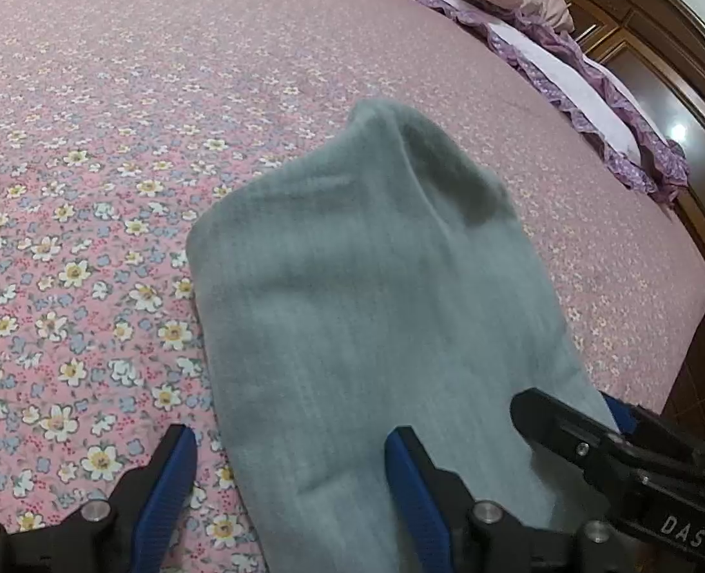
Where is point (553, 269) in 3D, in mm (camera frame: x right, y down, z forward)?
(131, -14, 235)

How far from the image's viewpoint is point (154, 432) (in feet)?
0.32

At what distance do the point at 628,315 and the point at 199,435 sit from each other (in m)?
0.32

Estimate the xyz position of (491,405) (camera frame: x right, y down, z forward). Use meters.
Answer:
(0.052, 0.042, 0.135)

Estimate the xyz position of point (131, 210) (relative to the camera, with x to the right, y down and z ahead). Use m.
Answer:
(-0.082, -0.031, 0.132)

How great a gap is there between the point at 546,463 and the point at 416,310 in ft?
0.26

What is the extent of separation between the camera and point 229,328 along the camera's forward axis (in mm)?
105

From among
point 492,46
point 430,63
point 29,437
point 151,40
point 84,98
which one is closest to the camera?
point 29,437

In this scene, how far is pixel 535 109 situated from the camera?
1.687 ft

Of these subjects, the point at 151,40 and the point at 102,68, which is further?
the point at 151,40

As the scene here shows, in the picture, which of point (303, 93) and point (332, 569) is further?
point (303, 93)

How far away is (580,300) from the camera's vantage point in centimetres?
23.3

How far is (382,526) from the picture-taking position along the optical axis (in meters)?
0.09

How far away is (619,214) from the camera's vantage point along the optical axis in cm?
42.1

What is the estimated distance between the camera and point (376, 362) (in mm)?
118

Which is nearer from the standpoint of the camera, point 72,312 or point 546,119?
point 72,312

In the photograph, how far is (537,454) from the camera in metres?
0.13

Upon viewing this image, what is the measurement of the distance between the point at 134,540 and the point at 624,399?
26.6 cm

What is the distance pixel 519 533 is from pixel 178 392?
0.10 meters

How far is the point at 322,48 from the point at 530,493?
13.60 inches

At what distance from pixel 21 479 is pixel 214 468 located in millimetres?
59

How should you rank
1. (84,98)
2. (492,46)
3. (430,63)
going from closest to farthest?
1. (84,98)
2. (430,63)
3. (492,46)

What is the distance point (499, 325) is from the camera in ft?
0.50
